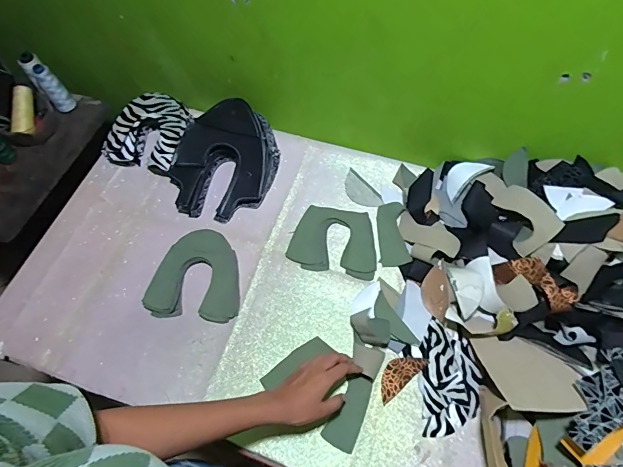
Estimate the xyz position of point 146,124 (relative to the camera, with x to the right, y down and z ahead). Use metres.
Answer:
(-0.361, -0.238, 0.872)

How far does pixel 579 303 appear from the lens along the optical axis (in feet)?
2.022

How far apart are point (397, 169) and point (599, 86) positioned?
1.154 feet

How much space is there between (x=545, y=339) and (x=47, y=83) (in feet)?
3.656

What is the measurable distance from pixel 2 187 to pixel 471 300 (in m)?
1.007

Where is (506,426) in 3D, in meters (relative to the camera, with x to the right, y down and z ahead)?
(0.284, 0.282, 0.581)

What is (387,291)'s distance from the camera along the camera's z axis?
0.708 meters

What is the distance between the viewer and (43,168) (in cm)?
88.3

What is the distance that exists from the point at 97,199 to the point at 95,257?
0.134 metres

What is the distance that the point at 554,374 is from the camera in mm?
566

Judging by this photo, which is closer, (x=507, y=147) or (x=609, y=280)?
(x=609, y=280)

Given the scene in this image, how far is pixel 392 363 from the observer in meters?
0.652

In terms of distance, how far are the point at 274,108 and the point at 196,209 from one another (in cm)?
27.9

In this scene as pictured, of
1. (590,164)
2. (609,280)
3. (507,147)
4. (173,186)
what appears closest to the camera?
(609,280)

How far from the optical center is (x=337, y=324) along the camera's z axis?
693 millimetres

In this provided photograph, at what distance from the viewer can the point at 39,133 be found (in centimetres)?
91.2

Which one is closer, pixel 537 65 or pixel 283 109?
pixel 537 65

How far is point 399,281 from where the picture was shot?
71.8 centimetres

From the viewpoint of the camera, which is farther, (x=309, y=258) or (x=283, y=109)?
(x=283, y=109)

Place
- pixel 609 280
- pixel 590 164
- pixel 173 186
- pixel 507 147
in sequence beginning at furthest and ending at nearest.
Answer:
pixel 173 186 → pixel 507 147 → pixel 590 164 → pixel 609 280

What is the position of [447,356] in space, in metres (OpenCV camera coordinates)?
(0.222, 0.201, 0.651)

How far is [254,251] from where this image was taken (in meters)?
0.767

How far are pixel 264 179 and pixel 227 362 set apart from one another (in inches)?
13.93
